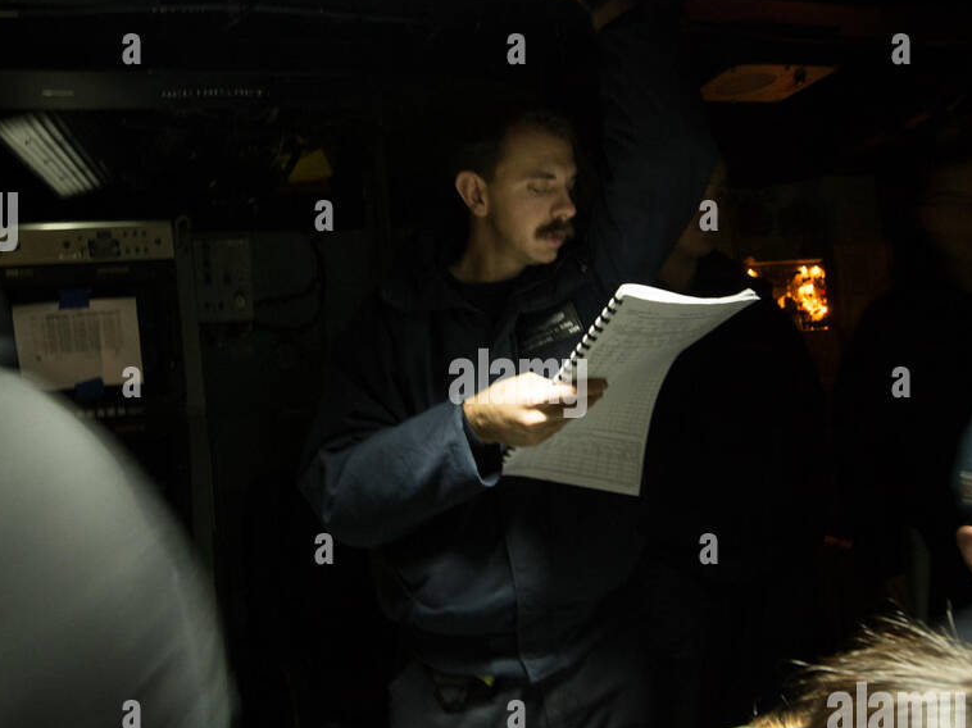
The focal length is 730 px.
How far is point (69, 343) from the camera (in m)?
2.096
